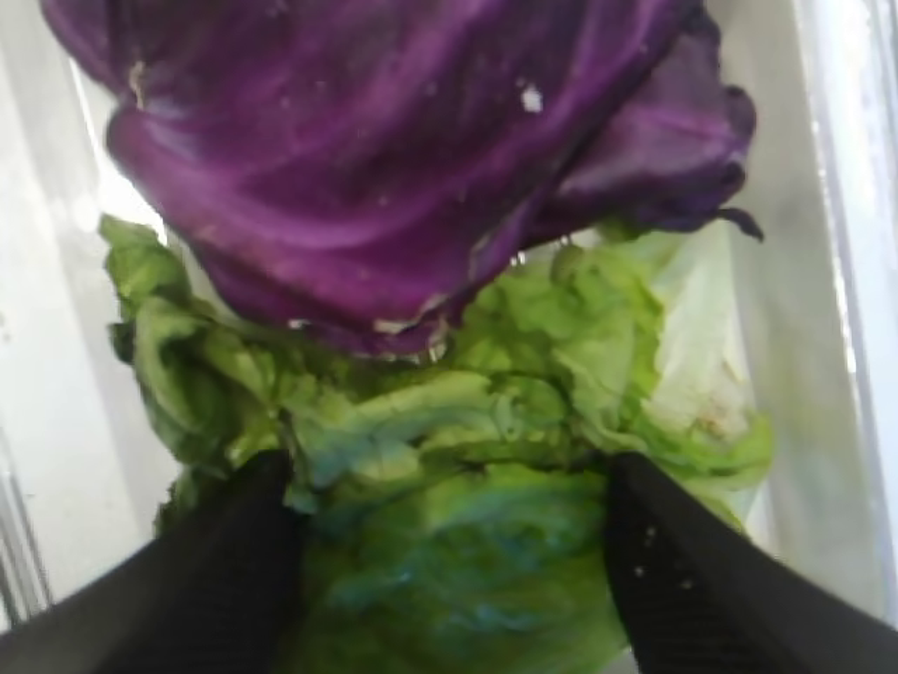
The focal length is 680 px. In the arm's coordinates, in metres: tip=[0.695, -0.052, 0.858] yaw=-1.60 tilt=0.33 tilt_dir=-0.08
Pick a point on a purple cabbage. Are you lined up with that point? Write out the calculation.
Purple cabbage: at (394, 141)
Going straight down, the gripper lands at: (451, 505)
Gap right in the picture ≈ -0.010 m
Gap up in the picture ≈ 0.060 m
Picture right, in the arm's axes = (cos(yaw), sin(yaw)) = (cos(-1.60), sin(-1.60)) = (-0.029, -1.000)
Picture up, in the arm's axes = (-sin(yaw), cos(yaw)) = (1.000, -0.029)
Move = gap right · picture right + gap up · picture up = -0.010 · (-0.029, -1.000) + 0.060 · (1.000, -0.029) = (0.060, 0.008) m
Target = tip + move = (0.695, -0.052) + (0.060, 0.008) = (0.755, -0.044) m
Length of the move = √(0.060² + 0.008²) = 0.061 m
Lined up (within 0.02 m)? 0.061 ≥ 0.02, so no
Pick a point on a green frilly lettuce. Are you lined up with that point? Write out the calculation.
Green frilly lettuce: at (561, 353)
Going straight down, the gripper lands at: (451, 505)
Gap right in the picture ≈ 0.017 m
Gap up in the picture ≈ 0.029 m
Picture right, in the arm's axes = (cos(yaw), sin(yaw)) = (cos(-1.60), sin(-1.60)) = (-0.029, -1.000)
Picture up, in the arm's axes = (-sin(yaw), cos(yaw)) = (1.000, -0.029)
Move = gap right · picture right + gap up · picture up = 0.017 · (-0.029, -1.000) + 0.029 · (1.000, -0.029) = (0.029, -0.018) m
Target = tip + move = (0.695, -0.052) + (0.029, -0.018) = (0.724, -0.070) m
Length of the move = √(0.029² + (-0.018)²) = 0.034 m
Lined up (within 0.02 m)? 0.034 ≥ 0.02, so no
